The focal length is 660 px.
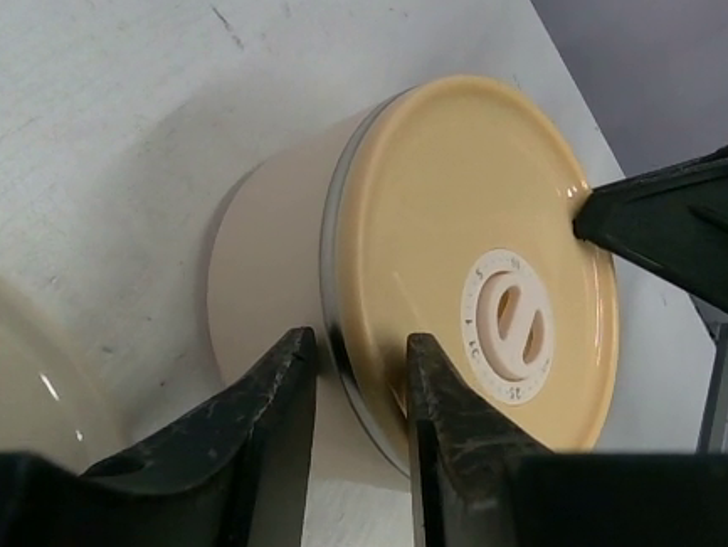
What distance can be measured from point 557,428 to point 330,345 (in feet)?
0.29

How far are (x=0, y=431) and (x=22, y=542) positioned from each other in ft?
0.44

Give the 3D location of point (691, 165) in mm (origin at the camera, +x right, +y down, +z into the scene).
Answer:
(103, -34, 203)

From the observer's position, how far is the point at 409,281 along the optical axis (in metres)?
0.15

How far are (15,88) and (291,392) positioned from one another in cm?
11.9

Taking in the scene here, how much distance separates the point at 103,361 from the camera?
0.17 metres

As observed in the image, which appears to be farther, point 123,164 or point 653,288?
point 653,288

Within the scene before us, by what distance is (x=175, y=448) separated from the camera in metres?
0.08

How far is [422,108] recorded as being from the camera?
16.1cm

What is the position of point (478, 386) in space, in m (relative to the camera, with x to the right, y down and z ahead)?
(0.029, 0.028, 0.166)

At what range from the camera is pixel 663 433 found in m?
0.39

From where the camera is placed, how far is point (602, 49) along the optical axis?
40.6 centimetres

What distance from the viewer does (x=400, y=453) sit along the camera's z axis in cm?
7.9

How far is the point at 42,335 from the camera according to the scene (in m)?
0.15

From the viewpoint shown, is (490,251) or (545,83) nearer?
(490,251)

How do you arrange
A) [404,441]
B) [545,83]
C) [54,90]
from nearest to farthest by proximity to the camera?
[404,441] → [54,90] → [545,83]

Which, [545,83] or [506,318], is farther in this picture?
[545,83]

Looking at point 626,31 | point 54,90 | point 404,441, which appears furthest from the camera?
point 626,31

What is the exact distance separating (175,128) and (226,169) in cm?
1.9

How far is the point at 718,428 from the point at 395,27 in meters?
0.37

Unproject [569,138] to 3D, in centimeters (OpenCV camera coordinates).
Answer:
(11.4, -7.4, 36.1)

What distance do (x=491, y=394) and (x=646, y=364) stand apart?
256mm

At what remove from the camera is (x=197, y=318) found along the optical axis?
193 mm
